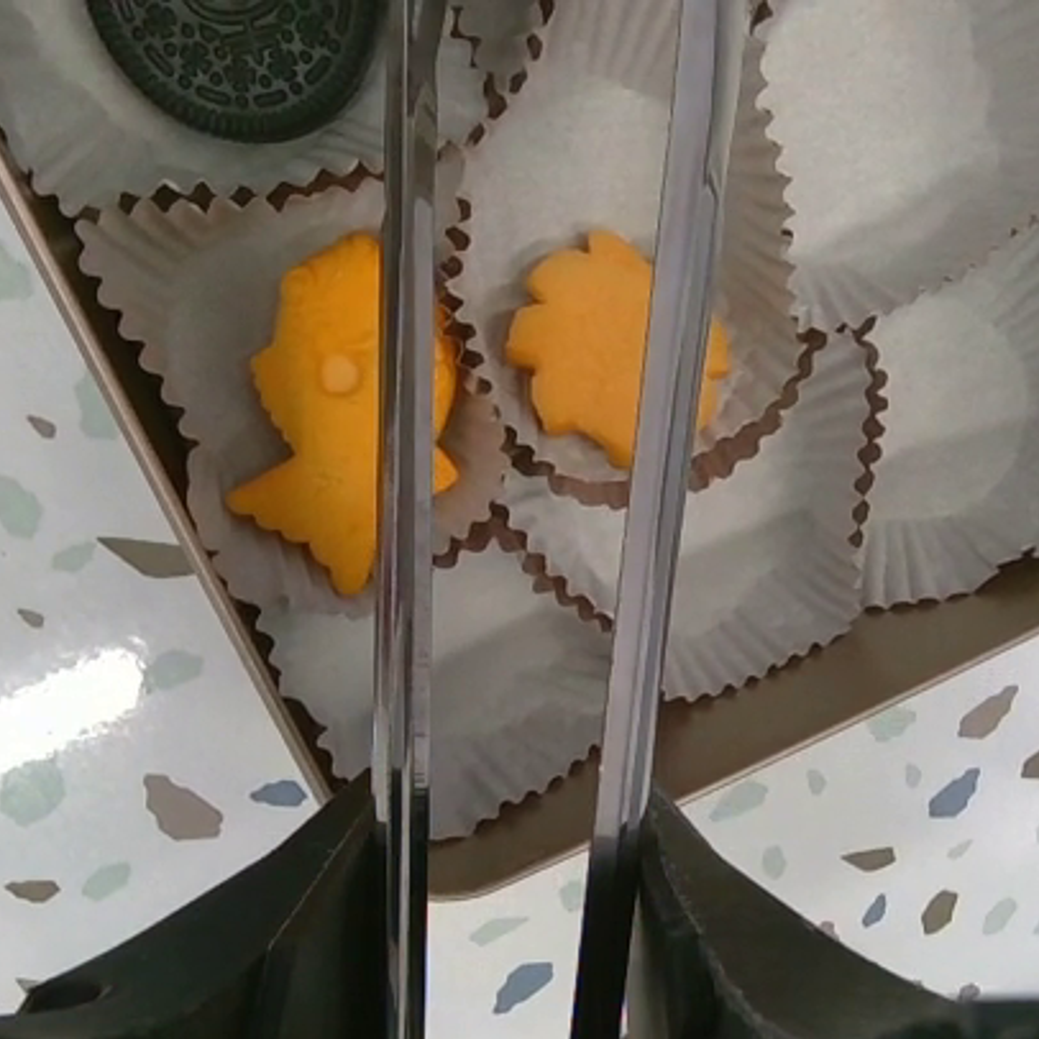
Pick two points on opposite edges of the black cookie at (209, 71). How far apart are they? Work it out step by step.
Actual span: about 3.8 cm
Edge pixels: (124, 71), (364, 71)
Span in the image = 364 - 124 = 240 px
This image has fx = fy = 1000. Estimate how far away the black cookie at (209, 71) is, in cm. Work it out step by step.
Distance from the camera = focal length * actual span / span in the image = 1000 * 3.8 / 240 = 15.8 cm
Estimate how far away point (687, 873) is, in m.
0.100
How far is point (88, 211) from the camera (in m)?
0.166
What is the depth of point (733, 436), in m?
0.207
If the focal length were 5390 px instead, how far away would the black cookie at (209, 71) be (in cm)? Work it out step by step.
Distance from the camera = focal length * actual span / span in the image = 5390 * 3.8 / 240 = 85.3 cm
